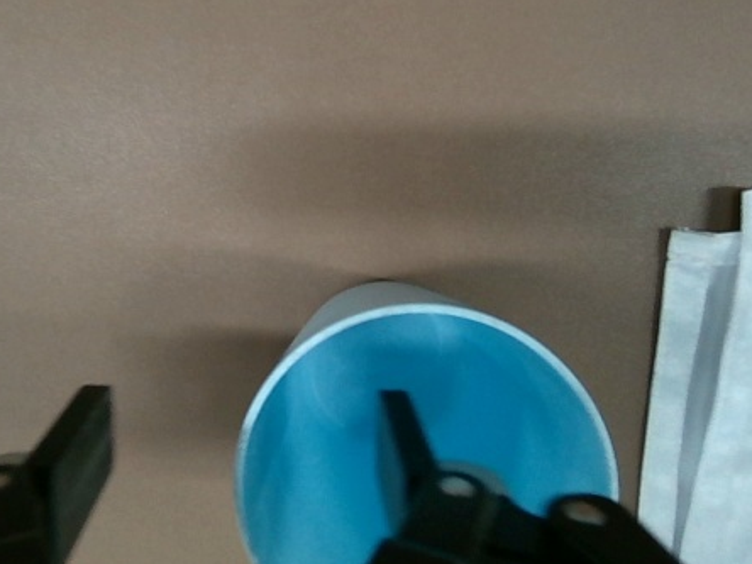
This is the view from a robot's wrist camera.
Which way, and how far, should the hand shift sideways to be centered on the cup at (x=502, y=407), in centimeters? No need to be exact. right 7 cm
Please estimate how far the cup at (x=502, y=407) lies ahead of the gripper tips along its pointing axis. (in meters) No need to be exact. roughly 0.02 m
